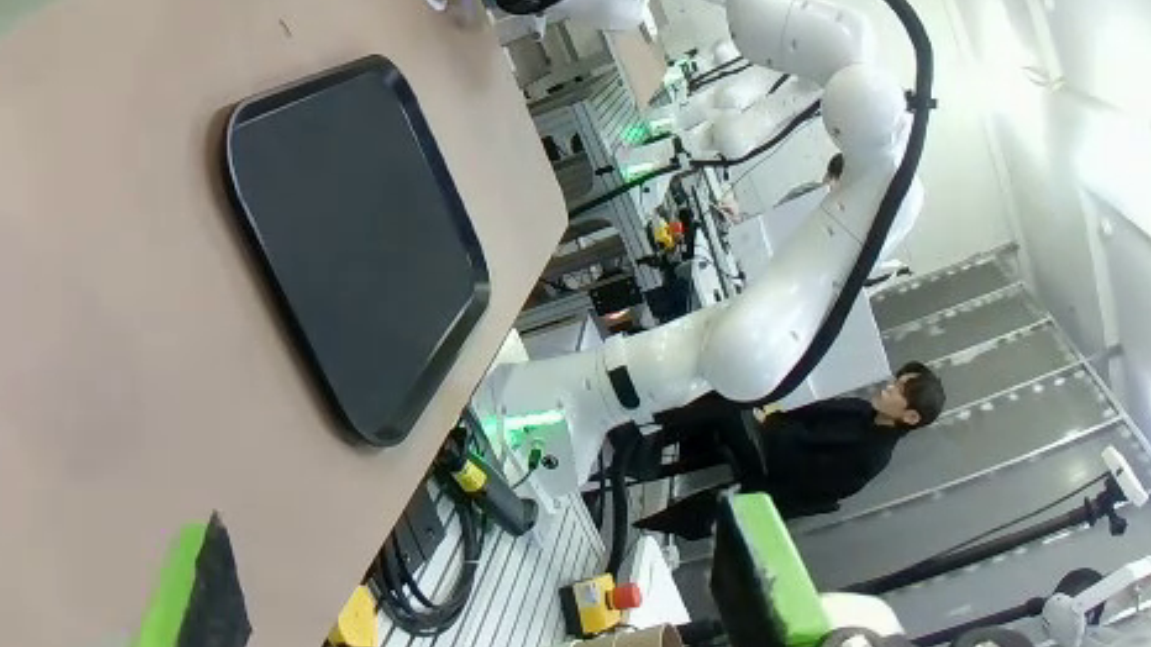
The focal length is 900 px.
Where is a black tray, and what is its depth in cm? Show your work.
Position in the image: (339, 186)
Edges: (294, 87), (434, 392)
Span in pixels = sqrt((434 - 294)^2 + (392 - 87)^2) = 336 px
Actual span ≈ 25.8 cm
Depth = focal length * actual span / span in pixels = 900 * 25.8 / 336 = 69.1 cm
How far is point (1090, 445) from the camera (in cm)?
362.1
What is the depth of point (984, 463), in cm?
396.0
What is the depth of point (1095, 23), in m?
3.234
